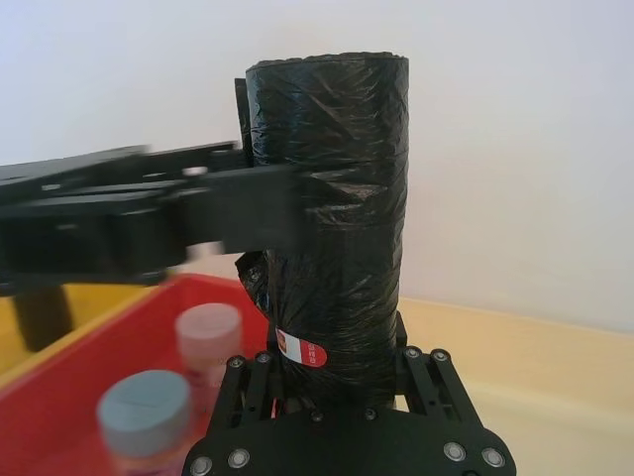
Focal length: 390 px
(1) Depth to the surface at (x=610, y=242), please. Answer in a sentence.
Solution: Its depth is about 34.3 cm.
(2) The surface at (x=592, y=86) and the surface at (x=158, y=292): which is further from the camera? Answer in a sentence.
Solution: The surface at (x=158, y=292) sits farther back.
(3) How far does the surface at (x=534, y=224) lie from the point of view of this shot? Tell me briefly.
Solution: Looks like 36.0 cm.
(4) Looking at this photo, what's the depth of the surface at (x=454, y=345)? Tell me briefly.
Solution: About 36.3 cm.
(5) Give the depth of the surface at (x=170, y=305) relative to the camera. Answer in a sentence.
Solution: I'd estimate 37.7 cm.
